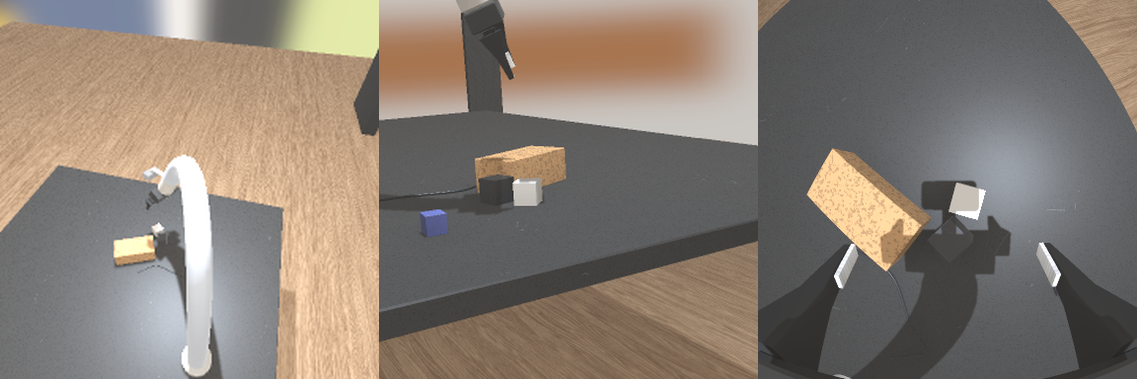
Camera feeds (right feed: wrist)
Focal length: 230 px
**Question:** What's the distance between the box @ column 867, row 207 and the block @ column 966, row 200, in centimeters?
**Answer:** 11.4 cm or so.

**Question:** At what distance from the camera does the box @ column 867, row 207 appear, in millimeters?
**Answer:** Approximately 251 mm.

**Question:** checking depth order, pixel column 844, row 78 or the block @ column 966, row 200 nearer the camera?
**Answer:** The block @ column 966, row 200 is closest.

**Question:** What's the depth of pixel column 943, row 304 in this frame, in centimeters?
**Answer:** Roughly 29.8 cm from the viewpoint.

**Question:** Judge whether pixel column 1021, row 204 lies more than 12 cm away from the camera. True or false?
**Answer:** True

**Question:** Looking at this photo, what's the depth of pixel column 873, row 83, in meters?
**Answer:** It's 0.305 m away.

